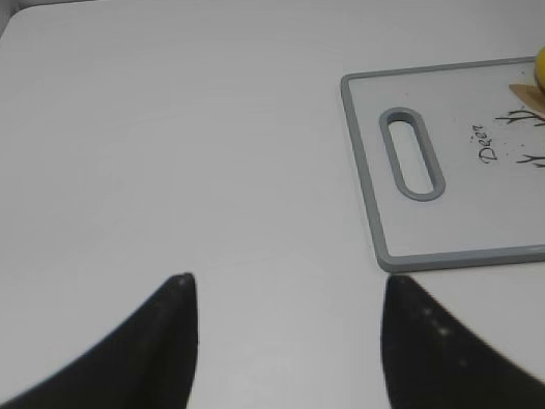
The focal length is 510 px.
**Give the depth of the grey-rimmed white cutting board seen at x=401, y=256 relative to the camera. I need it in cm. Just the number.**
38.0

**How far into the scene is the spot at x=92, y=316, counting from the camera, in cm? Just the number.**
37.9

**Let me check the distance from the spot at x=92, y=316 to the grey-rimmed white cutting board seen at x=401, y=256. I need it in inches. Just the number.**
9.1

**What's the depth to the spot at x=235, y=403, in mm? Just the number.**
334

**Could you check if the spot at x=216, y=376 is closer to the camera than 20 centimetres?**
no

